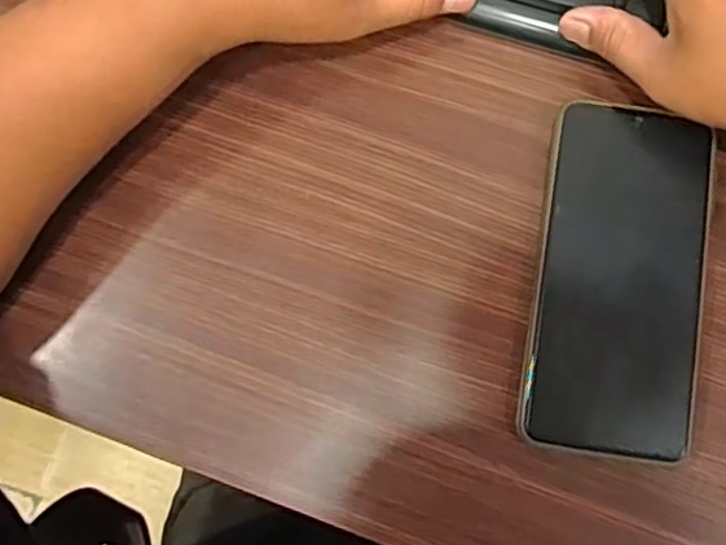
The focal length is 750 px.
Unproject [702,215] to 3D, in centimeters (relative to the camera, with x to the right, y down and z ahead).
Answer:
(16.0, -2.7, 33.8)

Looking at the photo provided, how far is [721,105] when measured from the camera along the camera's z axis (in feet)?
0.987

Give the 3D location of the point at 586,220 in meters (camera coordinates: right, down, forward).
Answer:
(0.106, -0.024, 0.344)

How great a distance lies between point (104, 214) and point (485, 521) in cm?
23.3

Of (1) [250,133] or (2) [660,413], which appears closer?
(2) [660,413]

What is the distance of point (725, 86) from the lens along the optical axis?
11.65 inches

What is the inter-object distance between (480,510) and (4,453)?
0.955 meters

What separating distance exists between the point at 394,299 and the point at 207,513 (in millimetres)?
307

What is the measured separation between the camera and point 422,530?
34.4cm

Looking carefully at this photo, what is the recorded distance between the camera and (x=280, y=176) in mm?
378

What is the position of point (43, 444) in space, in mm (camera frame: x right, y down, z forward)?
(-444, 240, 1135)

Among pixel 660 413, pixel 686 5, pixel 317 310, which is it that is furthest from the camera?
pixel 317 310

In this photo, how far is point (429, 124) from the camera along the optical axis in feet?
1.218

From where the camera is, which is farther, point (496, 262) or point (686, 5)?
point (496, 262)

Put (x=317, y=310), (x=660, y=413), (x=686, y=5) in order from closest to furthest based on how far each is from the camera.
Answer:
(x=686, y=5)
(x=660, y=413)
(x=317, y=310)

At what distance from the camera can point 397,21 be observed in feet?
1.161

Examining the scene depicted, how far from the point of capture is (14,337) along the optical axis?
380 mm

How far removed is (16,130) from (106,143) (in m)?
0.040

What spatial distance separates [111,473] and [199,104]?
0.856 meters

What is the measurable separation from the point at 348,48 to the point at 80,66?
12.7cm

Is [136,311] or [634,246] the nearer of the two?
[634,246]

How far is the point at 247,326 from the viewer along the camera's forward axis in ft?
1.205

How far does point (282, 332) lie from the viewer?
1.196 ft
